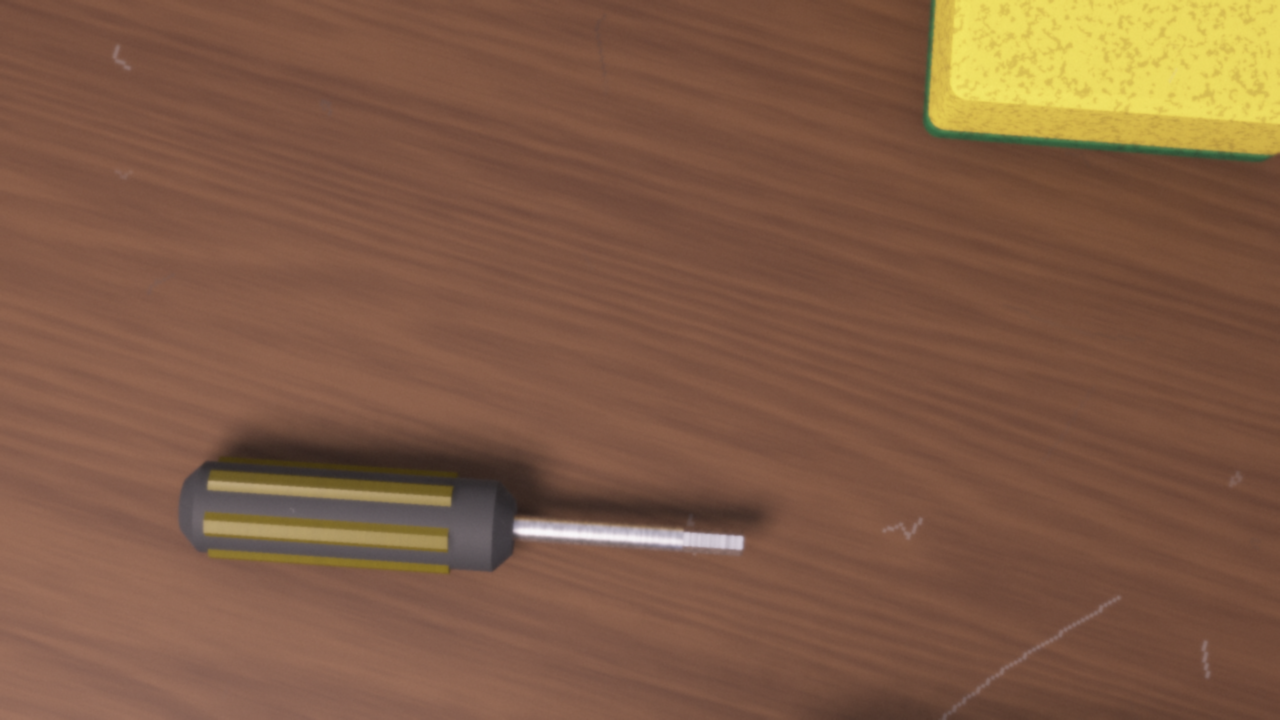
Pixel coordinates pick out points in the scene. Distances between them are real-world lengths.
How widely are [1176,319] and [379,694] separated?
0.488 ft

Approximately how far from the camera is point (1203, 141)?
0.32 metres

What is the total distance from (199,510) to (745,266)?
99 millimetres

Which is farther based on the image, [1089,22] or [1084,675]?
[1084,675]

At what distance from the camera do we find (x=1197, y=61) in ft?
1.00

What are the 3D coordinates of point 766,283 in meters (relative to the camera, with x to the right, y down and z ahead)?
(0.022, -0.013, 0.336)

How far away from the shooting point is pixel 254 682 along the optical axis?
33.1cm

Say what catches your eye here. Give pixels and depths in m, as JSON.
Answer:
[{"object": "screwdriver", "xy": [391, 519], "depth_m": 0.318}]

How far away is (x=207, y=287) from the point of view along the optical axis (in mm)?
336

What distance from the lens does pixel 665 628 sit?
33.2 cm

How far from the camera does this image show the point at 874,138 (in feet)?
1.11

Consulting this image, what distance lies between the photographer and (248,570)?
1.091 feet

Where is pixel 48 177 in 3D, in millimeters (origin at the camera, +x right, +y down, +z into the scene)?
(-101, -31, 338)

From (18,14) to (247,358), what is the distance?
72mm

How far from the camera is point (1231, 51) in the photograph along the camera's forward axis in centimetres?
30.6

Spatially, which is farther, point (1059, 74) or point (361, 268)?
point (361, 268)

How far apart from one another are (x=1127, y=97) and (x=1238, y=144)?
30 mm
